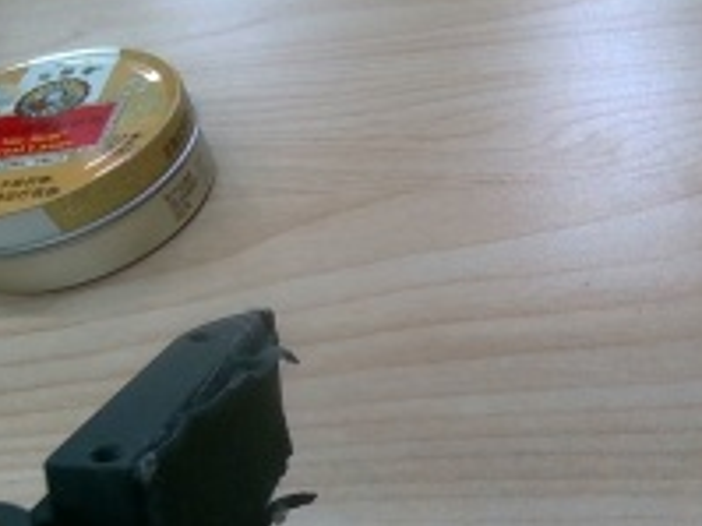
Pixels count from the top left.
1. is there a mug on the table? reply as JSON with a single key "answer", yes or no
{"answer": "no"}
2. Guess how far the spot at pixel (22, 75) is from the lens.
0.220 meters from the camera.
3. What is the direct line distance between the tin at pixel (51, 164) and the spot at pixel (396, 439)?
0.102 meters or so.
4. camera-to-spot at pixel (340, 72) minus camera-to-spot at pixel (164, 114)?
0.046 meters farther.
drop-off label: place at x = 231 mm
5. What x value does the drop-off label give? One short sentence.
The label gives x as 231 mm.
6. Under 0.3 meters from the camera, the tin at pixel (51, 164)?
yep
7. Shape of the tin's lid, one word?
Round
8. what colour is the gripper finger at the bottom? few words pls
Black or very dark grey
